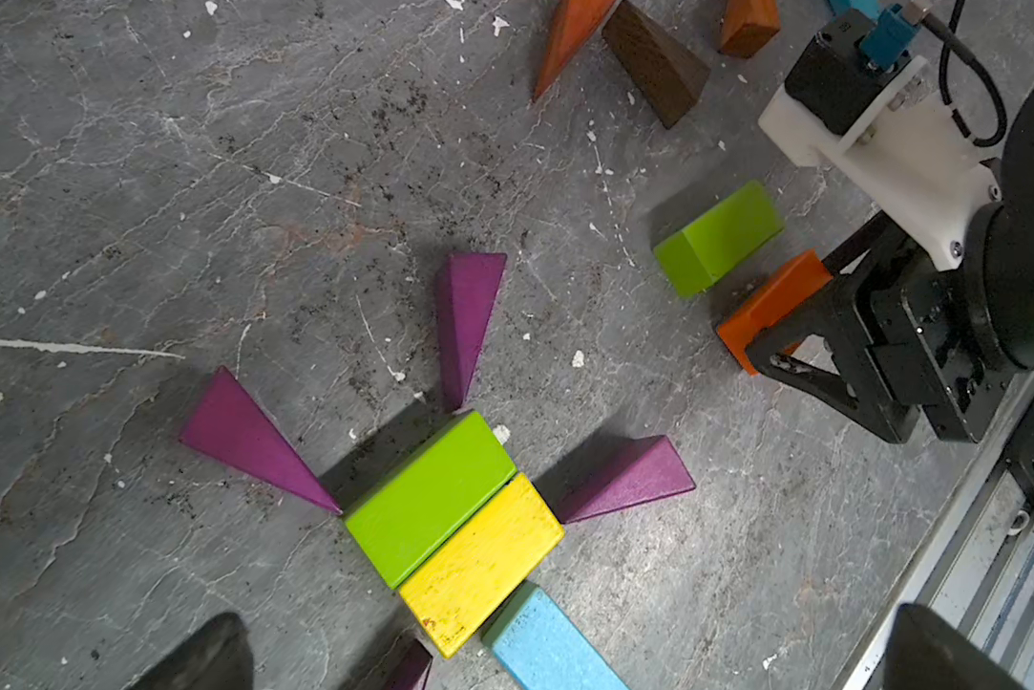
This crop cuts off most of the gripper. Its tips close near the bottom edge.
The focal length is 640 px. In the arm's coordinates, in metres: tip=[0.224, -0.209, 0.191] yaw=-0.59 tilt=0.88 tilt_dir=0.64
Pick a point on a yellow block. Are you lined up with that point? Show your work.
Yellow block: pixel (466, 581)
Going straight down, the gripper lands at: (410, 585)
Offset right in the picture ≈ 0.020 m
Offset up in the picture ≈ 0.001 m
Picture right, in the arm's axes = (cos(yaw), sin(yaw)) = (cos(-0.59), sin(-0.59)) = (0.831, -0.556)
Picture up, in the arm's axes = (-sin(yaw), cos(yaw)) = (0.556, 0.831)
Move = offset right * picture right + offset up * picture up = 0.020 * (0.831, -0.556) + 0.001 * (0.556, 0.831) = (0.017, -0.010) m
Goal = tip + move = (0.224, -0.209) + (0.017, -0.010) = (0.241, -0.219) m
Distance to move = sqrt(0.017^2 + (-0.010)^2) = 0.01972 m
Lined up (within 0.02 m)? 0.01972 < 0.02, so yes
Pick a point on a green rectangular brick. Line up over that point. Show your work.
Green rectangular brick: pixel (414, 509)
Going straight down, the gripper lands at: (410, 585)
Offset right in the picture ≈ 0.000 m
Offset up in the picture ≈ 0.024 m
Picture right, in the arm's axes = (cos(yaw), sin(yaw)) = (cos(-0.59), sin(-0.59)) = (0.831, -0.556)
Picture up, in the arm's axes = (-sin(yaw), cos(yaw)) = (0.556, 0.831)
Move = offset right * picture right + offset up * picture up = 0.000 * (0.831, -0.556) + 0.024 * (0.556, 0.831) = (0.013, 0.020) m
Goal = tip + move = (0.224, -0.209) + (0.013, 0.020) = (0.237, -0.189) m
Distance to move = sqrt(0.013^2 + 0.020^2) = 0.024 m
Lined up before the move (within 0.02 m)? 0.024 >= 0.02, so no
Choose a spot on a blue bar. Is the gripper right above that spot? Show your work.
Blue bar: pixel (536, 640)
Going straight down, the gripper lands at: (410, 585)
Offset right in the picture ≈ 0.053 m
Offset up in the picture ≈ -0.021 m
Picture right, in the arm's axes = (cos(yaw), sin(yaw)) = (cos(-0.59), sin(-0.59)) = (0.831, -0.556)
Picture up, in the arm's axes = (-sin(yaw), cos(yaw)) = (0.556, 0.831)
Move = offset right * picture right + offset up * picture up = 0.053 * (0.831, -0.556) + (-0.021) * (0.556, 0.831) = (0.032, -0.047) m
Goal = tip + move = (0.224, -0.209) + (0.032, -0.047) = (0.256, -0.256) m
Distance to move = sqrt(0.032^2 + (-0.047)^2) = 0.057 m
Lined up (within 0.02 m)? 0.057 >= 0.02, so no
